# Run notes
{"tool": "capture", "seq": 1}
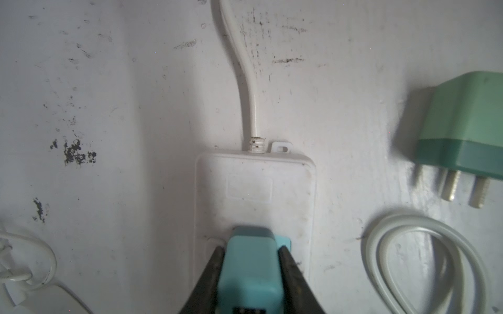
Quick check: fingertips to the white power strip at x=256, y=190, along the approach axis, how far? In the gripper's forward direction, the gap from the tips to the white power strip at x=256, y=190 measures 2.5 cm.
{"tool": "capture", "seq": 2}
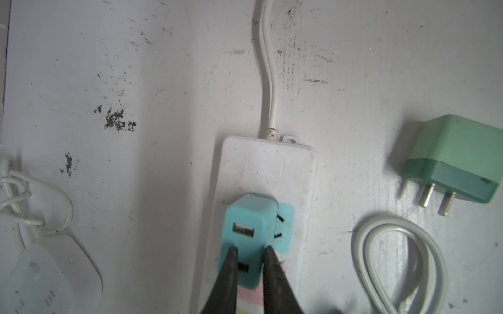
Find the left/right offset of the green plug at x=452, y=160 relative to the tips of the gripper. Centering the tool tip on the green plug at x=452, y=160 calls for a sideways translation of 13.4 cm to the right.
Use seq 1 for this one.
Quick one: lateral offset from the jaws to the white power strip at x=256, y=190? The side offset from the fingertips to the white power strip at x=256, y=190 works out to 0.4 cm to the right.
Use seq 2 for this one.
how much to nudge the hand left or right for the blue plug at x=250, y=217 Relative to the jaws, the side-to-side position of the blue plug at x=250, y=217 is 0.1 cm to the right.
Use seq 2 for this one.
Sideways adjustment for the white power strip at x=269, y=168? The arm's lateral step to align the jaws with the white power strip at x=269, y=168 is 1.6 cm to the right.
